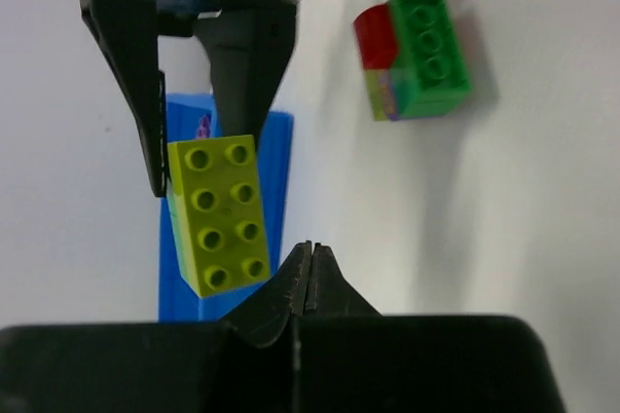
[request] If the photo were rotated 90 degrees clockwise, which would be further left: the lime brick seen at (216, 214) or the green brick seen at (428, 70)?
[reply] the lime brick
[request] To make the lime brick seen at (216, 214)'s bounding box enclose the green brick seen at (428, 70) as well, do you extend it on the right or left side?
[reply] right
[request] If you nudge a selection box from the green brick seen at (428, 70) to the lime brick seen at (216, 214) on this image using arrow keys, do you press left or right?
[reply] left
